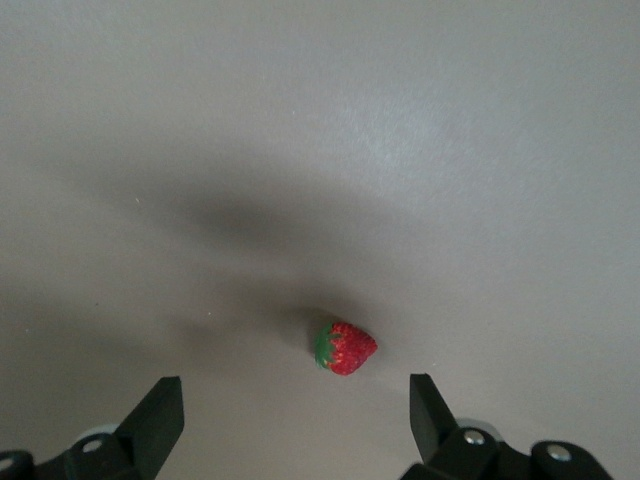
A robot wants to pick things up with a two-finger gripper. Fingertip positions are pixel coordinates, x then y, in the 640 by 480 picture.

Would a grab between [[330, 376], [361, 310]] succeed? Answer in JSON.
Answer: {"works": true}

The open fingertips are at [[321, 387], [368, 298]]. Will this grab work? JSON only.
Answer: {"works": true}

